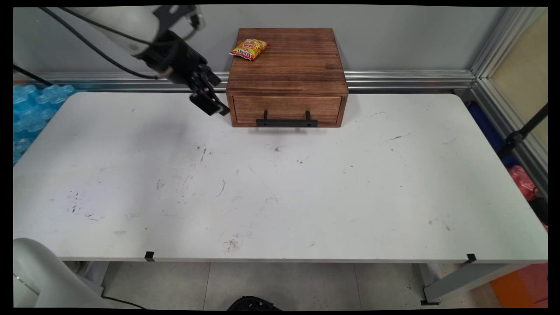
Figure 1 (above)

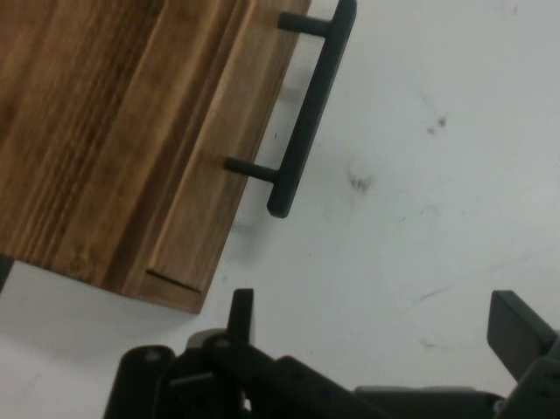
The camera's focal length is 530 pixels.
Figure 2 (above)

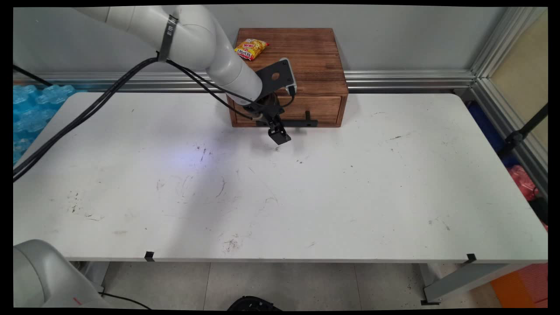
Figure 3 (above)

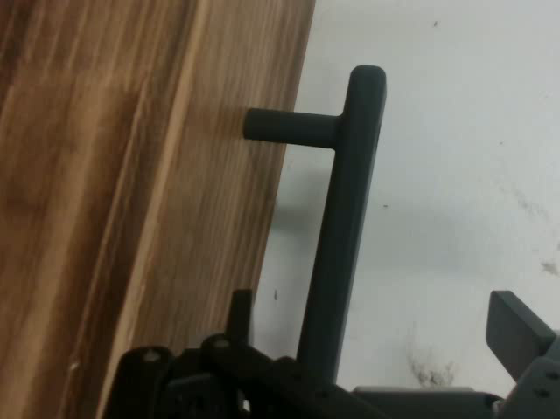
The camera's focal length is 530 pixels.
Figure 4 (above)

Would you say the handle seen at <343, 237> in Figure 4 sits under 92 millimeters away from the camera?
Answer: no
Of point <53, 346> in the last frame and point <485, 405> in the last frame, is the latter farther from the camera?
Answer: no
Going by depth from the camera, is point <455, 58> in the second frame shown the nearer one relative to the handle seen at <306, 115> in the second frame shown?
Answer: no
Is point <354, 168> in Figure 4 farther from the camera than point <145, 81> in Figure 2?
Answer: no
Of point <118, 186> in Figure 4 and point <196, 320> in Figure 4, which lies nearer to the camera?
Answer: point <118, 186> in Figure 4
